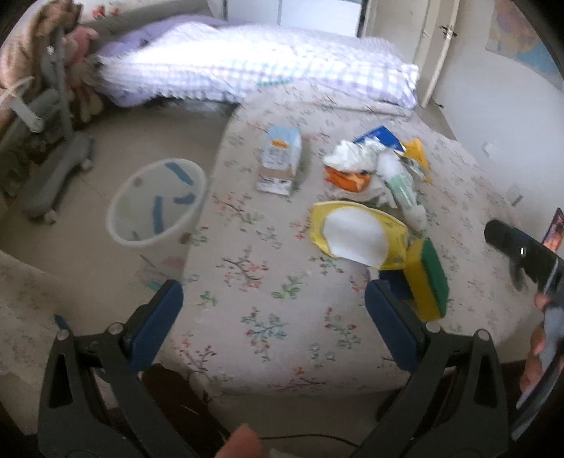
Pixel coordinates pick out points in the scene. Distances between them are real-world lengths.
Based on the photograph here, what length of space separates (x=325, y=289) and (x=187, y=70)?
0.80 metres

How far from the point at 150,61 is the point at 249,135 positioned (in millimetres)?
733

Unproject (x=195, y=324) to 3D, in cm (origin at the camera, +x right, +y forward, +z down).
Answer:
(-8.4, 20.3, 11.0)

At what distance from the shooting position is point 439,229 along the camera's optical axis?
0.909 feet

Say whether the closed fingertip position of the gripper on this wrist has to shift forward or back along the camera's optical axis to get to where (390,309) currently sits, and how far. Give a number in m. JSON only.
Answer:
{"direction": "back", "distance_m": 0.052}

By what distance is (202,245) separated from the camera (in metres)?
0.25

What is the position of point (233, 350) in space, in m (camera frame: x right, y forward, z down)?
(-0.040, 0.188, 0.130)

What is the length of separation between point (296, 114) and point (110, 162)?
0.86m

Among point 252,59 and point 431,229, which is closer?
point 431,229

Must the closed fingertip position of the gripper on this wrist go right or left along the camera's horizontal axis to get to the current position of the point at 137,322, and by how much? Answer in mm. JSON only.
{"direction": "left", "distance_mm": 53}

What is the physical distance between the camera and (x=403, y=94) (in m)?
0.40

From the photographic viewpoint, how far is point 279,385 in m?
0.17

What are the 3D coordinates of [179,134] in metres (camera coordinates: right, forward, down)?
(-0.423, 0.856, -0.394)

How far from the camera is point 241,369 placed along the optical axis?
0.18 metres

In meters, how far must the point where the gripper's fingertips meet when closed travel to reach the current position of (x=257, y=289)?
0.10

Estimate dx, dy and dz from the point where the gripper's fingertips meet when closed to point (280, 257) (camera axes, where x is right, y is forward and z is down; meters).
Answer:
(0.008, 0.113, 0.006)

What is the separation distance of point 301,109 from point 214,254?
34.8 centimetres

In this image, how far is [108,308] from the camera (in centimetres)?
46.9

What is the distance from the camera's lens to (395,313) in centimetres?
7.4

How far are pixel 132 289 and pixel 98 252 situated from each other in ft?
0.69

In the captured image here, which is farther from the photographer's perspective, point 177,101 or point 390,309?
point 177,101

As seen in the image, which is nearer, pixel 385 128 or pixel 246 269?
pixel 246 269

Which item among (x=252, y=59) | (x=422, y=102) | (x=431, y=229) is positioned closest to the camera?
(x=431, y=229)

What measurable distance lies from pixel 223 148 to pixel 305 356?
325 mm

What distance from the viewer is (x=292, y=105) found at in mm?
424

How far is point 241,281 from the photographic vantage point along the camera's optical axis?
0.23m

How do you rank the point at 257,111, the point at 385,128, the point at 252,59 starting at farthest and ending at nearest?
the point at 252,59 → the point at 257,111 → the point at 385,128
